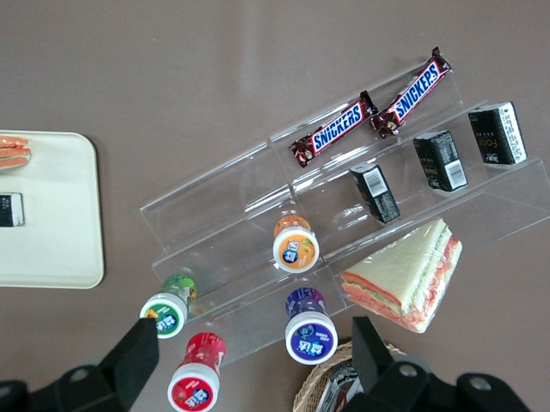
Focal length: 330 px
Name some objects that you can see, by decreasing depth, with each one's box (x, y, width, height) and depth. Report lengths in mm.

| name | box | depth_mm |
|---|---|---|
| white tray | [0, 130, 104, 158] | 565 |
| wicker basket | [292, 340, 113, 72] | 563 |
| clear plastic display rack | [141, 73, 409, 292] | 562 |
| small black box | [0, 193, 24, 34] | 526 |
| sandwich | [0, 136, 31, 34] | 512 |
| chocolate bar | [290, 92, 88, 75] | 494 |
| chocolate bar | [370, 47, 82, 91] | 487 |
| small black box | [468, 101, 59, 64] | 413 |
| small black box | [351, 161, 49, 62] | 407 |
| small plastic bottle | [140, 275, 57, 64] | 405 |
| small black box | [413, 130, 55, 61] | 397 |
| small plastic bottle | [273, 211, 47, 62] | 392 |
| small plastic bottle | [168, 332, 58, 80] | 356 |
| small plastic bottle | [285, 288, 53, 77] | 345 |
| sandwich | [341, 219, 121, 114] | 330 |

